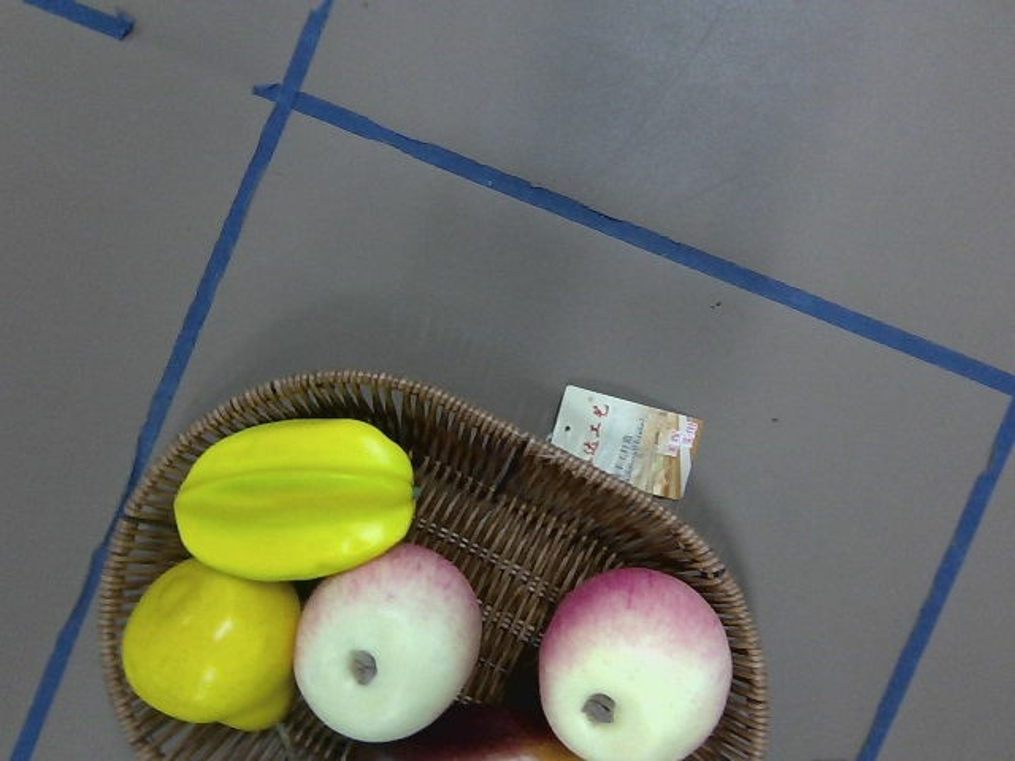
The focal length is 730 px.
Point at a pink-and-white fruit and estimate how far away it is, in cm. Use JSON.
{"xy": [636, 661], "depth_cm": 28.7}
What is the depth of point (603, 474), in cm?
32.4
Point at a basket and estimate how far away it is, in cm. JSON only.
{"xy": [530, 519], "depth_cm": 36.0}
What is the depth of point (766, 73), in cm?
36.5
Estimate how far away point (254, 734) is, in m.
0.362
